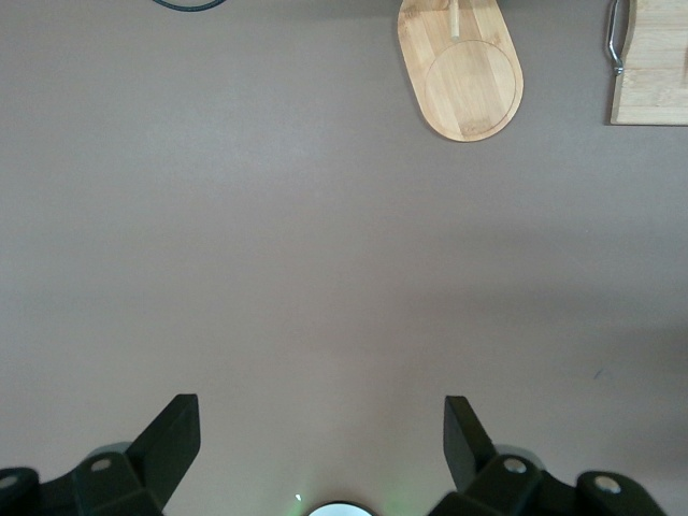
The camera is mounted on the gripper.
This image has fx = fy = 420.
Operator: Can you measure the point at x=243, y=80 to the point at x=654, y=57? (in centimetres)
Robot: 53.6 cm
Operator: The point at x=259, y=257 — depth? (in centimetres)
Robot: 62.9 cm
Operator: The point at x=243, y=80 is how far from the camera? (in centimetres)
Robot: 58.2 cm
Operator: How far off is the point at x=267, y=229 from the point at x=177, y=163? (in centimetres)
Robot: 16.2 cm
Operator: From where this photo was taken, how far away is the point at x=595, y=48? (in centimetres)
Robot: 54.0 cm
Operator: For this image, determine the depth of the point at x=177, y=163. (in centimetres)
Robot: 61.1 cm
